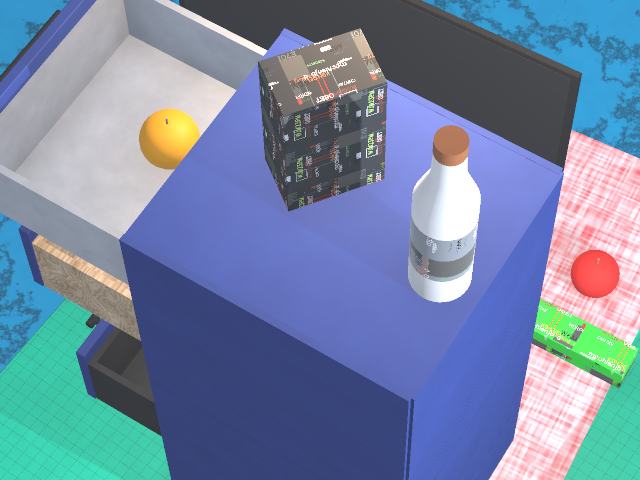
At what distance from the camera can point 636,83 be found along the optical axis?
3616mm

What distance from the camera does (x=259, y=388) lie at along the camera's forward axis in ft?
6.10

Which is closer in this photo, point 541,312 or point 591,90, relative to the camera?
point 541,312

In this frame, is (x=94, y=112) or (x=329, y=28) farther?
(x=329, y=28)

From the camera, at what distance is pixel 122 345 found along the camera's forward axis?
2204 millimetres

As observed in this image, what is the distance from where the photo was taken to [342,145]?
67.35 inches

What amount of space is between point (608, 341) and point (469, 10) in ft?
4.80

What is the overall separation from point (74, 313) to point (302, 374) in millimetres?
748

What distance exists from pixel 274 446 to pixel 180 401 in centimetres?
12.7

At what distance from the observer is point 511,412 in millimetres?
2223

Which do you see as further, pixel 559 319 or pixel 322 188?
pixel 559 319

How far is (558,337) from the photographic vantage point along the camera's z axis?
2377 millimetres

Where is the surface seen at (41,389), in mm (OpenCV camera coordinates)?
(-360, 193, 2394)

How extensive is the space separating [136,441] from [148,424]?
16.0 cm

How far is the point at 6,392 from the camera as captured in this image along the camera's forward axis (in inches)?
94.18

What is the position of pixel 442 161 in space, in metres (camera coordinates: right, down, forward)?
(0.102, -0.065, 1.543)

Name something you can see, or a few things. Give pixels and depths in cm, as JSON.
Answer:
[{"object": "bottle", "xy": [444, 221], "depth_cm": 160.0}]

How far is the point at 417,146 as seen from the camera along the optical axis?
1.81 metres
